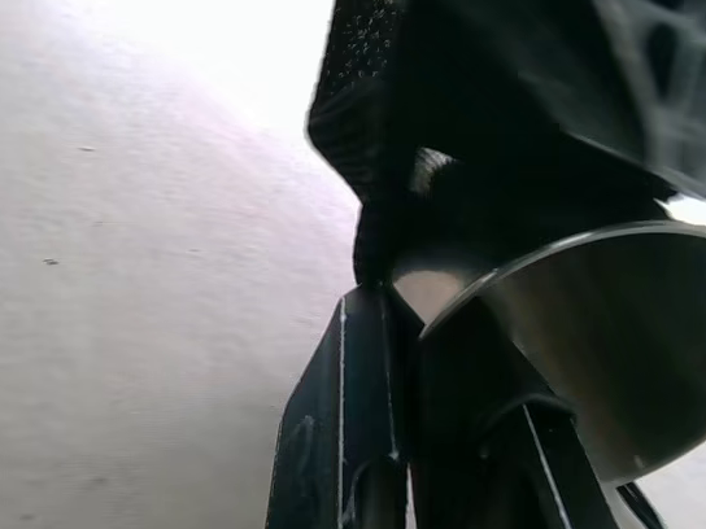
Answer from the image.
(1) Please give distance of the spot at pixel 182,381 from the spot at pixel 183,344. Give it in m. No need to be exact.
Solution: Measured point to point, the spot at pixel 182,381 and the spot at pixel 183,344 are 0.01 meters apart.
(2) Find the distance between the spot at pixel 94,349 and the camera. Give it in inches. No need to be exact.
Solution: Seen from the camera, the spot at pixel 94,349 lies at a depth of 5 inches.
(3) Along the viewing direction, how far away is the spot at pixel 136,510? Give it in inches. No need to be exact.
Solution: Measured from the camera, the spot at pixel 136,510 is 4 inches away.
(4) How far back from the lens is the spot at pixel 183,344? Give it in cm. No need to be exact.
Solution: From where the picture was taken, the spot at pixel 183,344 is about 12 centimeters away.
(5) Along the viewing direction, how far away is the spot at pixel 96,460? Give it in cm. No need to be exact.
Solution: The distance from the camera to the spot at pixel 96,460 is 10 centimeters.
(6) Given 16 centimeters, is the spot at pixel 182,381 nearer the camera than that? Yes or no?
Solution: yes
